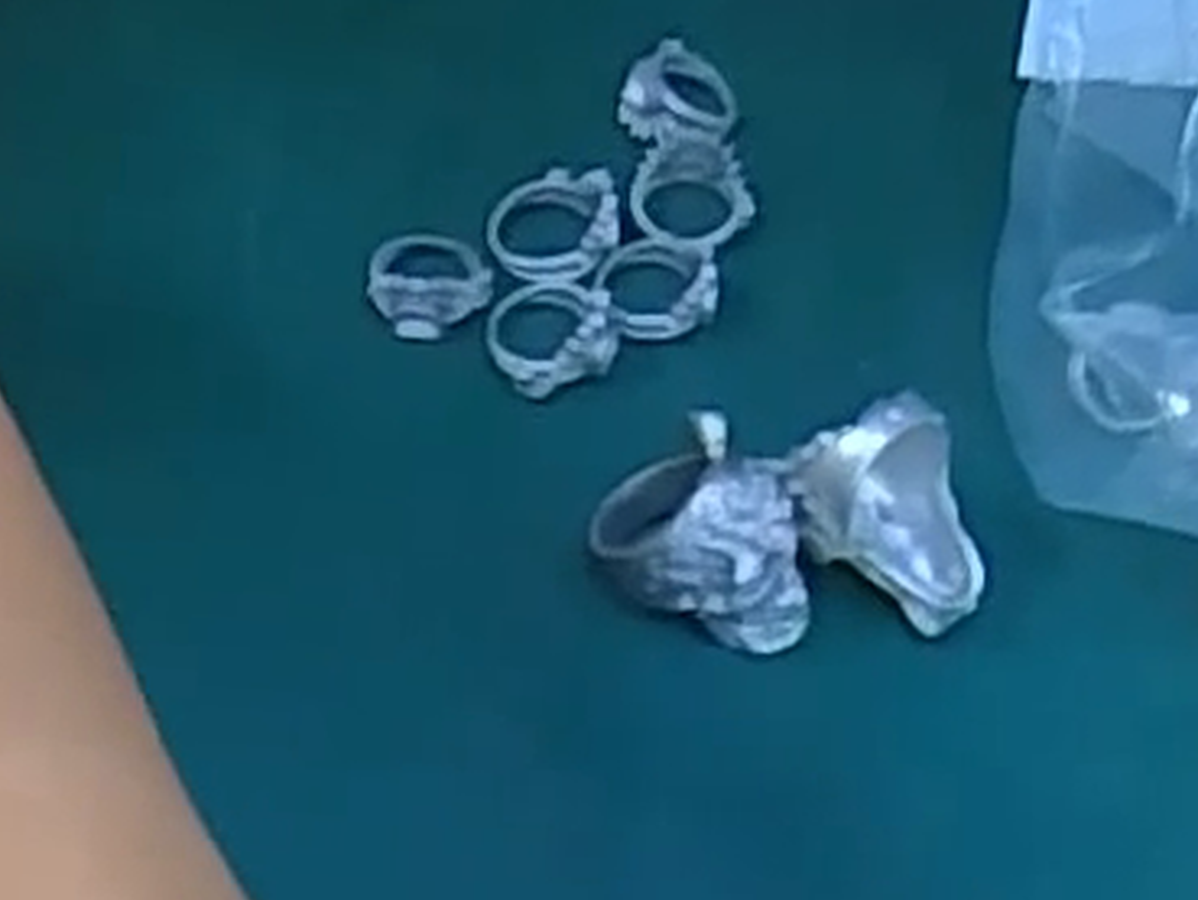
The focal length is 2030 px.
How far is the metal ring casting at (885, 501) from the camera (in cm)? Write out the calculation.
Opposite edges: (870, 406), (934, 640)
Real size ≈ 3.8 cm
Size in the image = √((934 - 870)² + (640 - 406)²) = 243 px
Distance from the camera = focal length × real size / size in the image = 2030 × 3.8 / 243 = 31.7 cm
